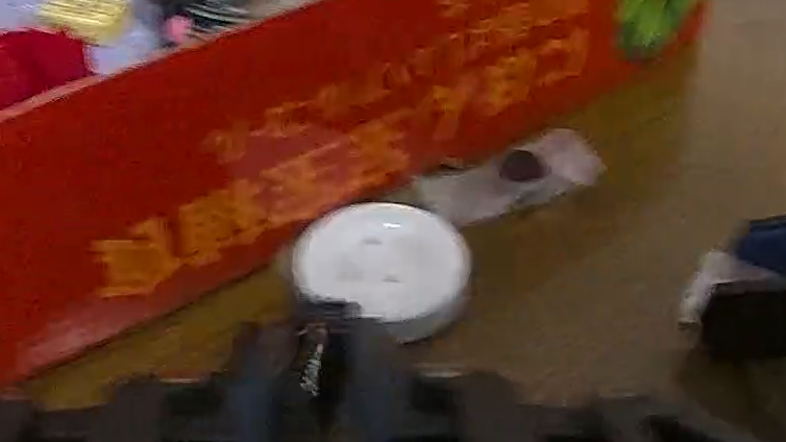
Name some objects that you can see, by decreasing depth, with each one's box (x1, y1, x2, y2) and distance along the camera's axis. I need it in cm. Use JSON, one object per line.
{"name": "clear plastic packet", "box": [414, 128, 604, 226], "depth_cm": 21.3}
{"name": "white round button", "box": [291, 202, 471, 342], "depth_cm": 17.9}

